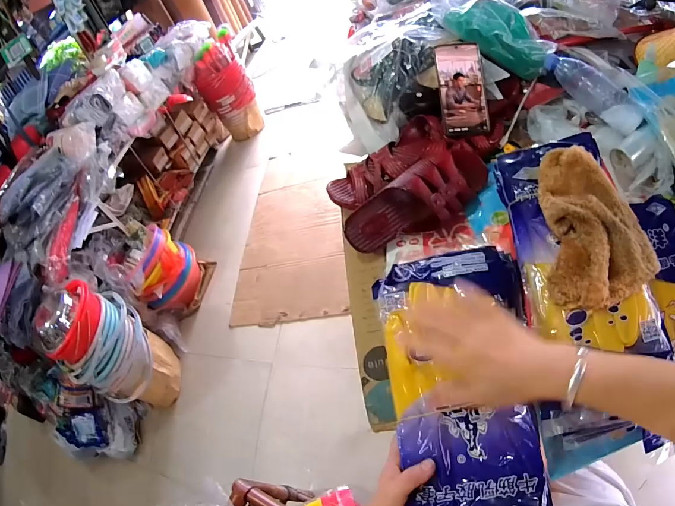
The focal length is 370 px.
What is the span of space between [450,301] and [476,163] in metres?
0.239

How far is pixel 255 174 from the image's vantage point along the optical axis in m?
2.124

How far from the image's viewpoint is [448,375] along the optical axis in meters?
0.331

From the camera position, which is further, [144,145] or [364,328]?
[144,145]

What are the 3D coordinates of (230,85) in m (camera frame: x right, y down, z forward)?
(-0.699, -1.033, 2.044)

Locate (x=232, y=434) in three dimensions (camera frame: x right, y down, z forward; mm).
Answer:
(-417, 662, 1206)

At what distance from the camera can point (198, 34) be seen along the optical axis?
1905mm

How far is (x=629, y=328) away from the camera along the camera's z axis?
283mm

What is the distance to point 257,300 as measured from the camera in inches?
62.81

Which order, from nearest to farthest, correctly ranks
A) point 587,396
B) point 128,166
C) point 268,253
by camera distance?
point 587,396 → point 268,253 → point 128,166

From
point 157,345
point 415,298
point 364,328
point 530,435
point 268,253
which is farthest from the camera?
point 268,253

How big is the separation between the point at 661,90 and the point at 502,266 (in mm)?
417

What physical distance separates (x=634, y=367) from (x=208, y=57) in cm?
235.5

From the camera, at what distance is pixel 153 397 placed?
53.15 inches

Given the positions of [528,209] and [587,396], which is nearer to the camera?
[587,396]

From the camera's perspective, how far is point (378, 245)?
20.71 inches

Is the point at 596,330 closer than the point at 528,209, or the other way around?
the point at 596,330

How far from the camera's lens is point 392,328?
394 mm

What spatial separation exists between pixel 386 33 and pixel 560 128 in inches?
14.80

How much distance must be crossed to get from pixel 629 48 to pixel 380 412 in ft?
3.037

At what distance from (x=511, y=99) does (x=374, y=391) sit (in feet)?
1.711

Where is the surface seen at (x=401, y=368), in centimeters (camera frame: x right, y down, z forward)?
(6.6, 12.4, 37.5)

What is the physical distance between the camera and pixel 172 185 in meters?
1.997
